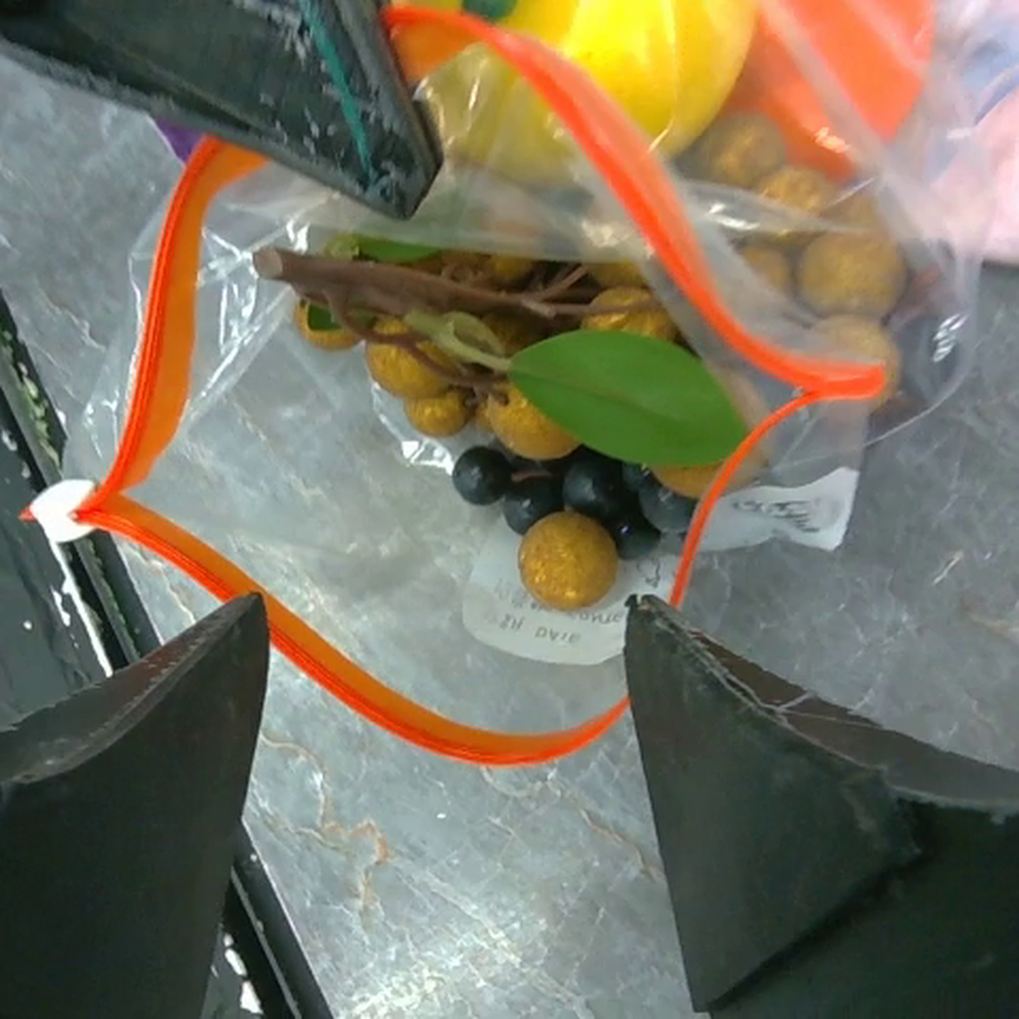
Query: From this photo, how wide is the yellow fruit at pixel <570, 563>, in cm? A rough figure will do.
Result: The breadth of the yellow fruit at pixel <570, 563> is about 3 cm.
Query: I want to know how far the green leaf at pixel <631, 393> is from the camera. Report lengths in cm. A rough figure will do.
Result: From where the picture was taken, the green leaf at pixel <631, 393> is about 16 cm away.
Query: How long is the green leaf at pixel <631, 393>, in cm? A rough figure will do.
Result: The length of the green leaf at pixel <631, 393> is about 4 cm.
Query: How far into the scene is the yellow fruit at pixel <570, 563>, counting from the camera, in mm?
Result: From the viewpoint of this photo, the yellow fruit at pixel <570, 563> is 223 mm away.
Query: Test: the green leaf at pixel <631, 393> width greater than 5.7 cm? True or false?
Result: False
